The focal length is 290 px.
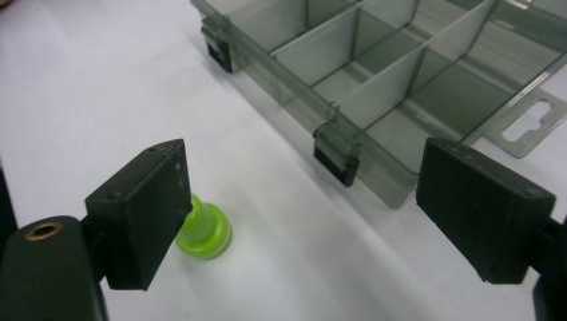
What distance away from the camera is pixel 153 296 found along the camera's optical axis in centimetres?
14.0

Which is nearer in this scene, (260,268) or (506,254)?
(506,254)

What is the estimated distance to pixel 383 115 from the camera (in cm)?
17.9

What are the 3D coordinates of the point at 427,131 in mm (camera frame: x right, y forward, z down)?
(85, 171, -17)

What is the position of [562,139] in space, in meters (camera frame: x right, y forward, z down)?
(0.155, 0.161, -0.011)

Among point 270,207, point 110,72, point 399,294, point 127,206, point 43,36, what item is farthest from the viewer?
point 43,36

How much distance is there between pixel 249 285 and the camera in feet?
0.452

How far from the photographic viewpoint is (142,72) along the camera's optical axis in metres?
0.222

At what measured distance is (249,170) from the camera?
16.9cm

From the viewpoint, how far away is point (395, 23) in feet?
0.681

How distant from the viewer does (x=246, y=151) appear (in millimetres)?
176

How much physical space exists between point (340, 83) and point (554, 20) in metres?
0.113

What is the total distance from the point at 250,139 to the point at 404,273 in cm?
11.0

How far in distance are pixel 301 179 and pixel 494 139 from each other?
0.302 ft

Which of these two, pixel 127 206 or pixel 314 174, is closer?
pixel 127 206

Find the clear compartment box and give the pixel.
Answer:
(373, 100)

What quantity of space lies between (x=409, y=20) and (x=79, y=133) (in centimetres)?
25.0

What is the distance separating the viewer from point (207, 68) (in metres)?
0.217
